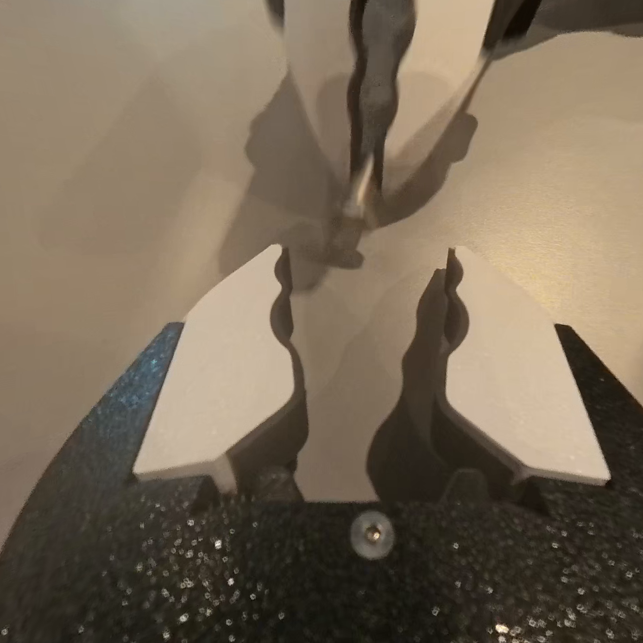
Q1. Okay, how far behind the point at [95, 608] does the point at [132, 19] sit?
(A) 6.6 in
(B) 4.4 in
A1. (A)

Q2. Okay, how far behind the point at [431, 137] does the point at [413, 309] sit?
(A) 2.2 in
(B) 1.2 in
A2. (B)

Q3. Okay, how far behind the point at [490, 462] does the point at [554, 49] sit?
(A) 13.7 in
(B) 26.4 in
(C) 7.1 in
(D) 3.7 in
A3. (D)

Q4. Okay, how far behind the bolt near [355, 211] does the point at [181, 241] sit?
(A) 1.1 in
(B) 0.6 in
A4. (A)

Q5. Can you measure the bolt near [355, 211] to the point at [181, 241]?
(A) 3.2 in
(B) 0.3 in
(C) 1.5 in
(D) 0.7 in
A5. (A)

